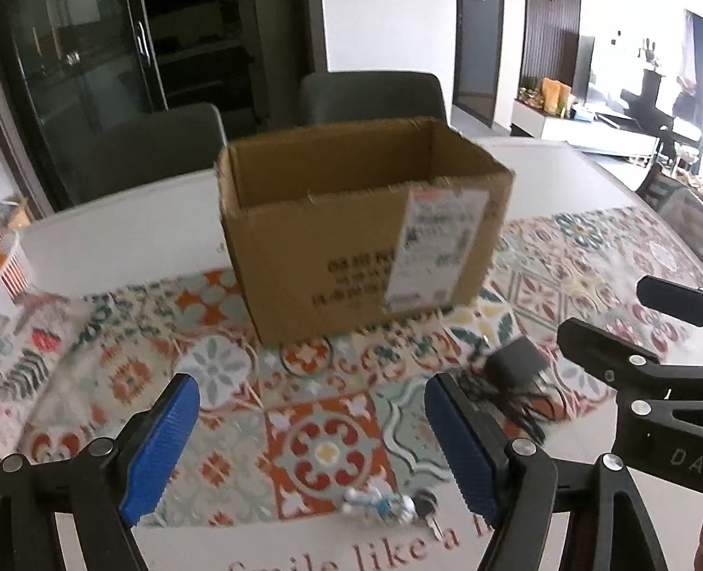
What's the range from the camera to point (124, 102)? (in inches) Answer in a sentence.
The camera is 44.5 inches from point (124, 102).

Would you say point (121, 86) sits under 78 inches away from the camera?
Yep.

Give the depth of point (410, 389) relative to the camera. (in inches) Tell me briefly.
Close to 11.6 inches.

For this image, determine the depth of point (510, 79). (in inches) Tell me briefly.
89.2 inches.

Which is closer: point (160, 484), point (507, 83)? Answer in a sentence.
Point (160, 484) is the nearer one.

